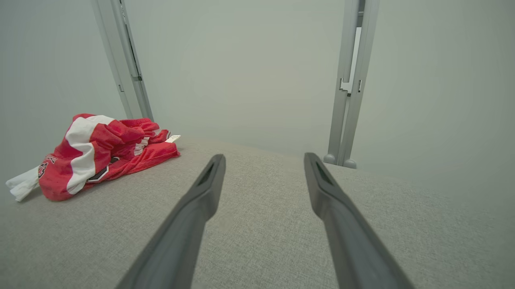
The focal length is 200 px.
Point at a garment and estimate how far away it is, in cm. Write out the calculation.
Position in the image: (110, 147)
Endpoints: (73, 118), (98, 182)
Size in pixels = sqrt((98 - 73)^2 + (182 - 118)^2) = 69 px
Actual size: about 12.4 cm
Depth = focal length * actual size / size in pixels = 200 * 12.4 / 69 = 35.9 cm
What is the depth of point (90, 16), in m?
0.807
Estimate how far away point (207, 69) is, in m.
0.826
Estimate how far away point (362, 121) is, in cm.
60.9
